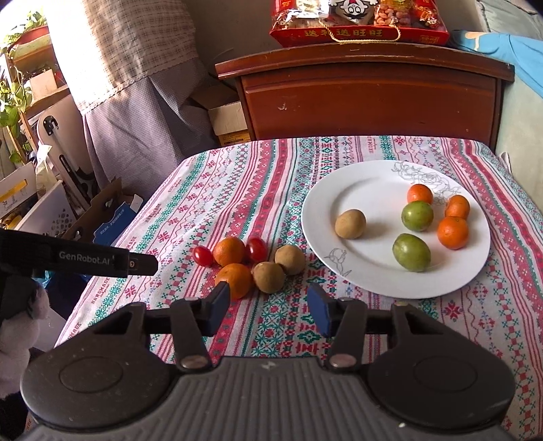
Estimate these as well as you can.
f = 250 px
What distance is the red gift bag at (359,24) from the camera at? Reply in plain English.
The camera sees the red gift bag at (359,24) at a depth of 383 mm.

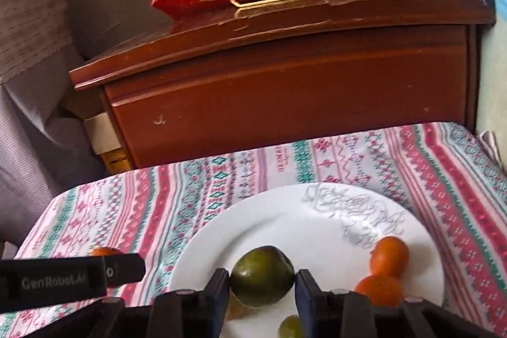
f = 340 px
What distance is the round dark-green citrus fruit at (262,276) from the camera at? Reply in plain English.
The camera sees the round dark-green citrus fruit at (262,276) at a depth of 142 mm.

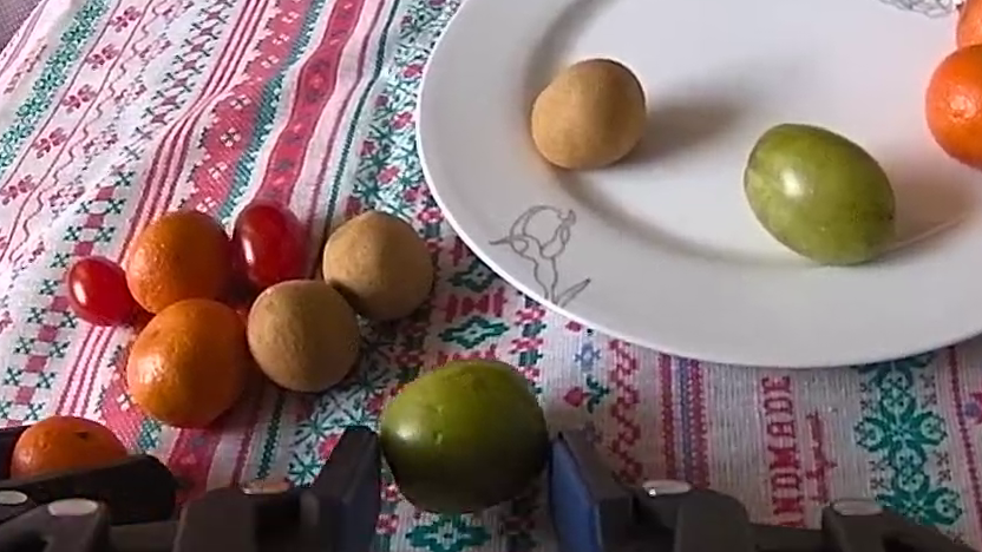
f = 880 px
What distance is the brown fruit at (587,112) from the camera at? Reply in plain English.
The camera sees the brown fruit at (587,112) at a depth of 214 mm.

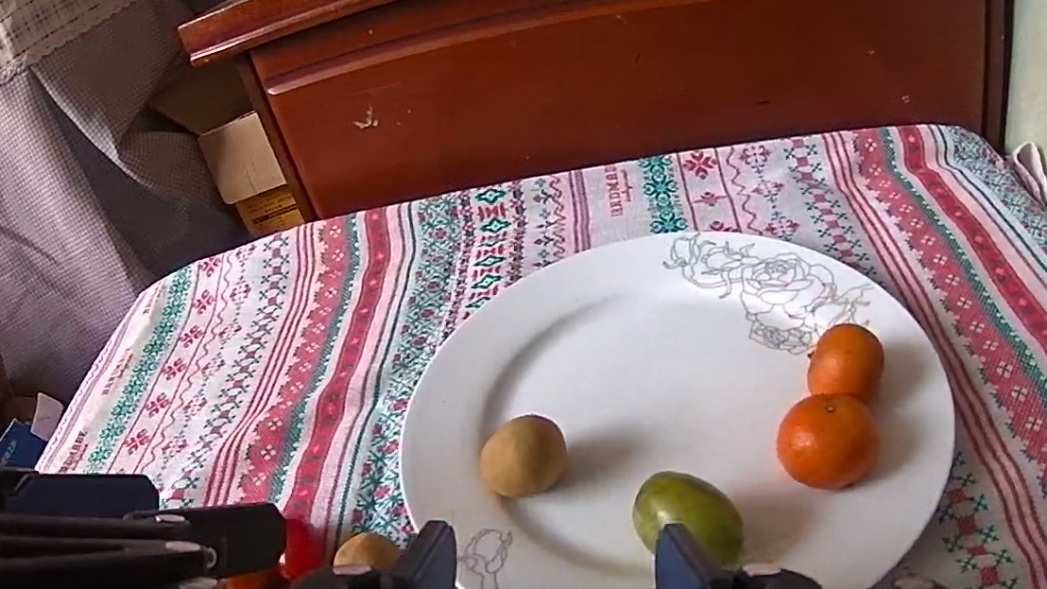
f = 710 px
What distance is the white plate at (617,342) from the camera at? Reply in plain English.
The camera sees the white plate at (617,342) at a depth of 299 mm.

